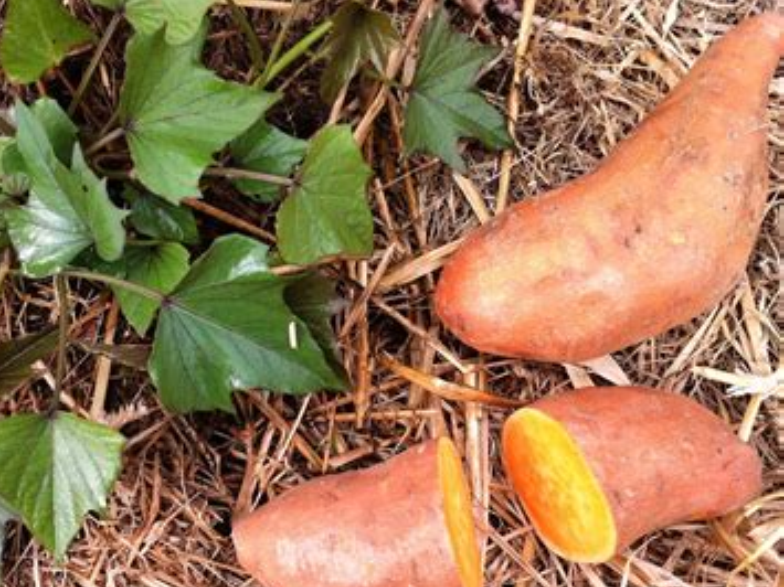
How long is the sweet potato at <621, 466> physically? 10.0 centimetres
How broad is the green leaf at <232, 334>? 6.6 centimetres
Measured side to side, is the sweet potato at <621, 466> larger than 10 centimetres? no
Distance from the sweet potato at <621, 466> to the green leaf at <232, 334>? 16.3 centimetres
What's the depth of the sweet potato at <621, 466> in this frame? 72.3 centimetres
